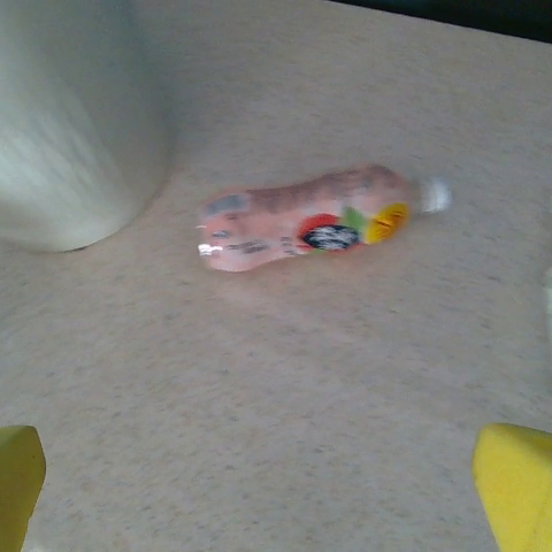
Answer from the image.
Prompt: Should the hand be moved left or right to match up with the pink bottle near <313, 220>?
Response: Right.

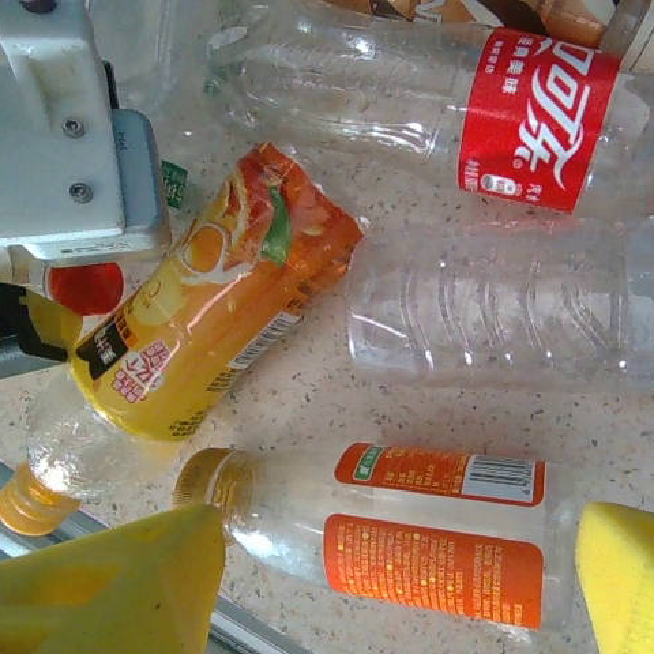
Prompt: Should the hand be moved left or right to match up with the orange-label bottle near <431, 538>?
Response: Right.

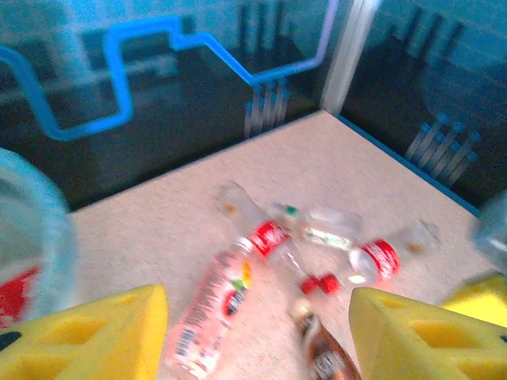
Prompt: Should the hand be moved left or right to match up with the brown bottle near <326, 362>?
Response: Right.

